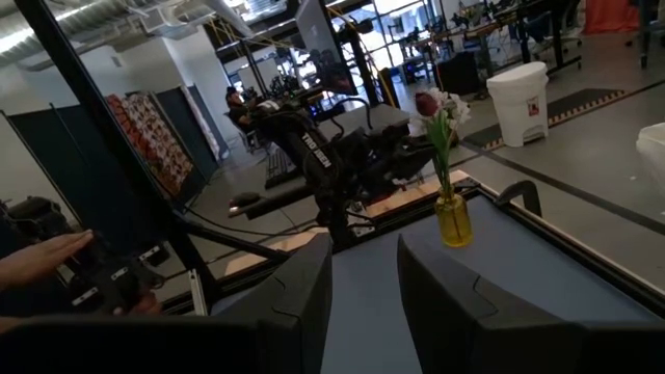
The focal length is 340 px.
Checking: how far is the point at (553, 71) from my camera right now? Answer in a sentence.

In camera coordinates, the point at (553, 71) has a depth of 410 centimetres.

depth from camera for the point at (453, 337)
Answer in a sentence.

The distance between the lens and the point at (453, 337) is 7 centimetres.

What is the depth value of the point at (576, 157)? Answer in a sentence.

The camera sees the point at (576, 157) at a depth of 240 centimetres.

Estimate how far from the lens the point at (510, 100) is. Answer in a sentence.

The range from the camera to the point at (510, 100) is 266 centimetres.

What's the camera depth reading for the point at (484, 150)? Answer in a sentence.

The camera is separated from the point at (484, 150) by 303 centimetres.

Is distance camera to the point at (479, 292) smaller than 3 centimetres? Answer yes or no.

No.

